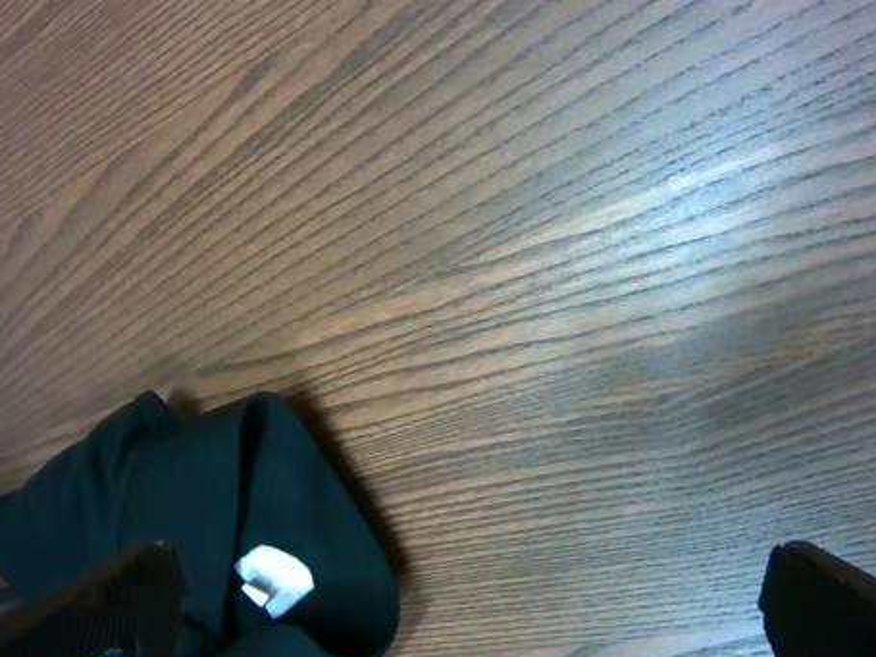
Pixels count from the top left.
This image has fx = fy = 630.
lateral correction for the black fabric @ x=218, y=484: Left.
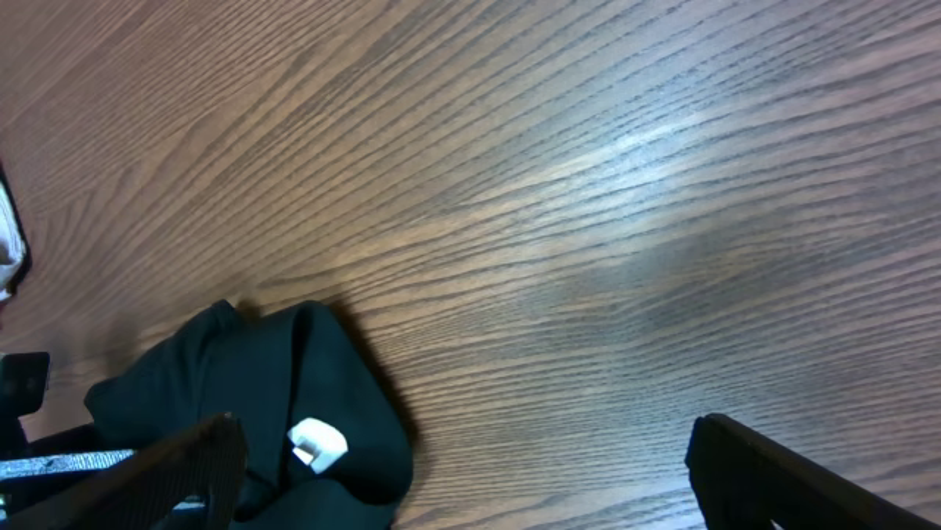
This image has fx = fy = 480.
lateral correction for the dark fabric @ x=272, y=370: Left.
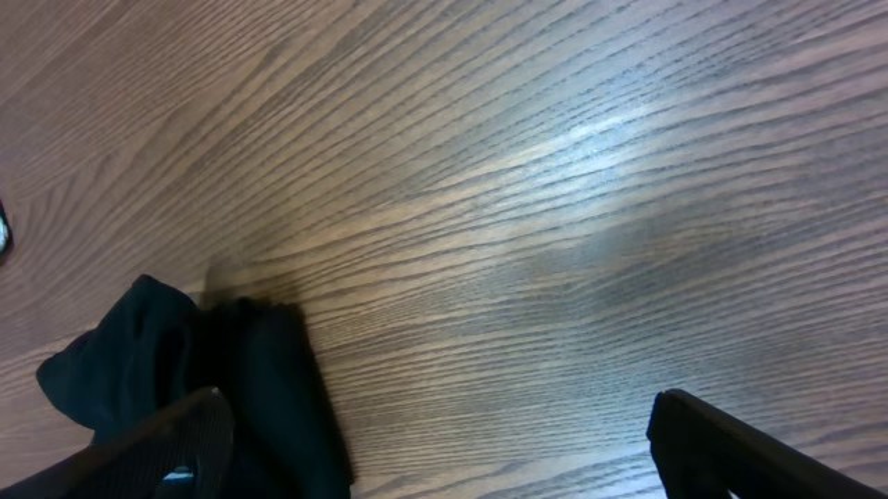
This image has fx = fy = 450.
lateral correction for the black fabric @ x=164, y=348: Left.
